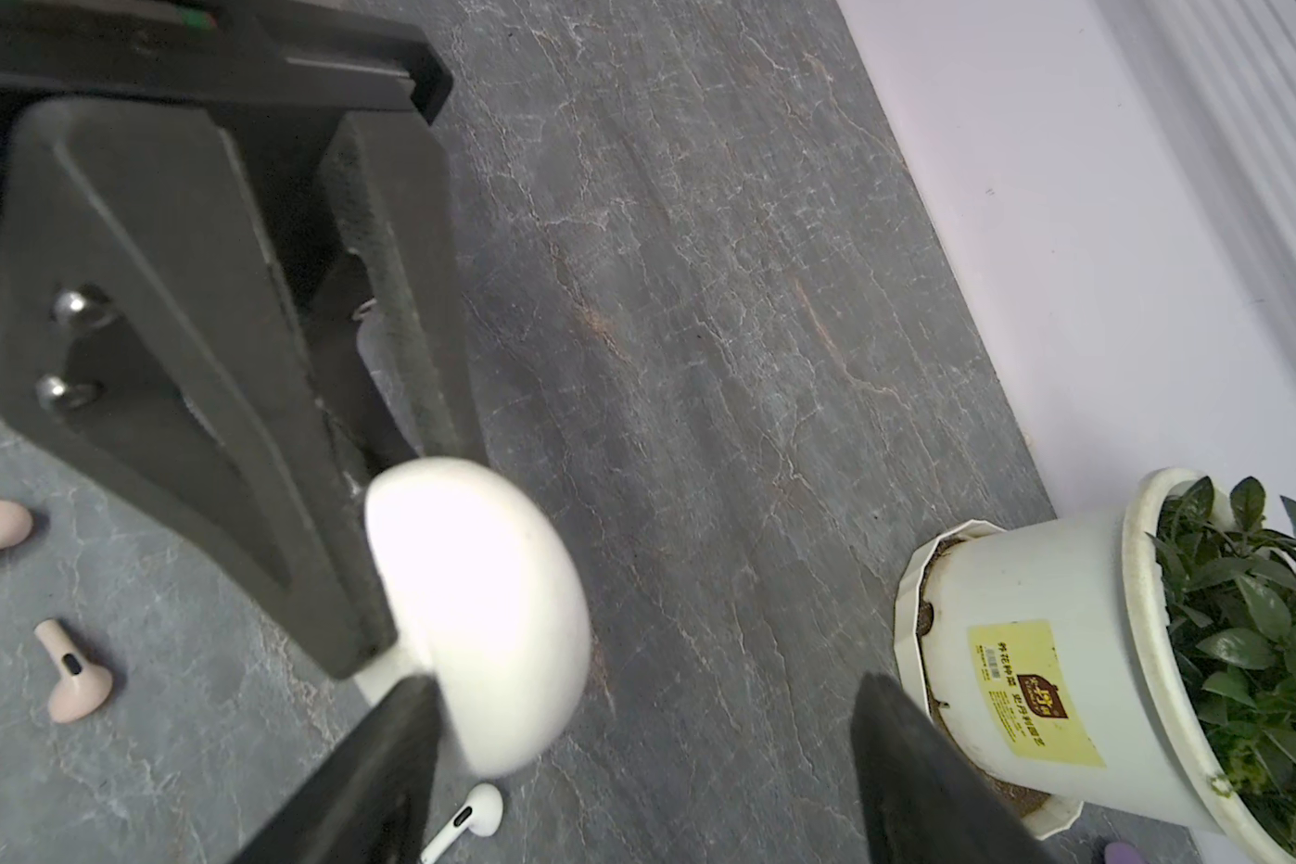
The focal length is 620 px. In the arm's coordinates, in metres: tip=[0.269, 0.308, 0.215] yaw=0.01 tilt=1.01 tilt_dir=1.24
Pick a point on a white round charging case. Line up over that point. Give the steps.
White round charging case: pixel (485, 612)
Where the gripper would land: (413, 701)
Gap right in the picture: about -0.028 m, after correcting for the viewing angle (in raw pixels, the point is right of the landing spot)
Gap up in the picture: about 0.011 m
Picture right, in the arm's axes = (cos(yaw), sin(yaw)) = (cos(0.01), sin(0.01)) = (1.000, 0.010)
Picture up, in the arm's axes = (-sin(yaw), cos(yaw)) = (-0.010, 1.000)
Move = gap right * picture right + gap up * picture up = -0.028 * (1.000, 0.010) + 0.011 * (-0.010, 1.000) = (-0.028, 0.011) m
Goal = tip + move = (0.269, 0.308) + (-0.028, 0.011) = (0.241, 0.319) m
Length of the move = sqrt((-0.028)^2 + 0.011^2) = 0.030 m
Already lined up (within 0.02 m)? 0.030 >= 0.02, so no
